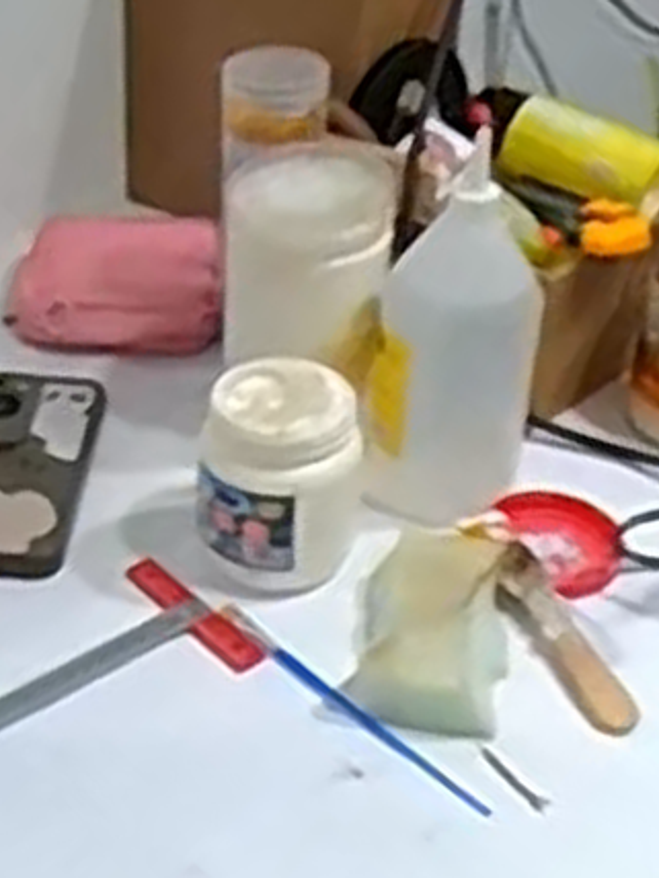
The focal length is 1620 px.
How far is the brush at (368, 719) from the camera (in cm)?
72.9
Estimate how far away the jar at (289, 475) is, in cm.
78.8
